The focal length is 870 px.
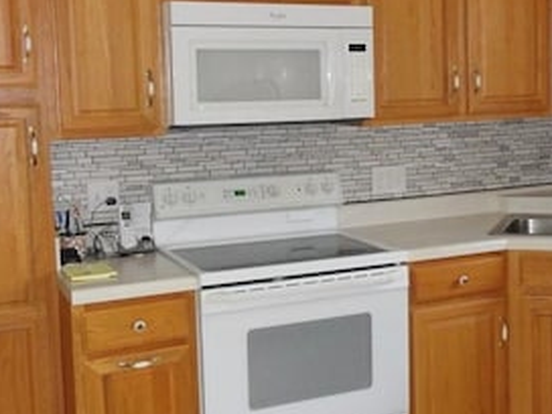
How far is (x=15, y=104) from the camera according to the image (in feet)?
9.22

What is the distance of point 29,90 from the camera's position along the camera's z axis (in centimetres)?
282

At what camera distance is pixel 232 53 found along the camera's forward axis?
2.97m

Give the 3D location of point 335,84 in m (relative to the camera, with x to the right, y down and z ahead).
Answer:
(0.22, -0.44, 3.10)

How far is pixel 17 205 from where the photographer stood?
2.86 metres

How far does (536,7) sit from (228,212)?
1.50m

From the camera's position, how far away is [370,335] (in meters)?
3.00

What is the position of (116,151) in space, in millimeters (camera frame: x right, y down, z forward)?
(-566, -204, 3216)

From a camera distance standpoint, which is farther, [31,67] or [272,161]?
[272,161]

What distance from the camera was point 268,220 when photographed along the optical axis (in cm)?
340

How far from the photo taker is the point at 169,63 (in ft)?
9.61

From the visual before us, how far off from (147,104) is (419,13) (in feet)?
3.62

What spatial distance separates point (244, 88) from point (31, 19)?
2.31ft

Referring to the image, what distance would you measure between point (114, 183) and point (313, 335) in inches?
36.2

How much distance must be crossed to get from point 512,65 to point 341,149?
78 centimetres

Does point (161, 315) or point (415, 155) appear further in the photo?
point (415, 155)

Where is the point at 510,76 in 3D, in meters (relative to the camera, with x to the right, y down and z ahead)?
(0.95, -0.53, 3.44)

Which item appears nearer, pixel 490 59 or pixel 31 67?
pixel 31 67

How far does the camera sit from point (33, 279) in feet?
9.53

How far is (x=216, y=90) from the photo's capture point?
2967mm

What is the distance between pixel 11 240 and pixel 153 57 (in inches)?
28.9
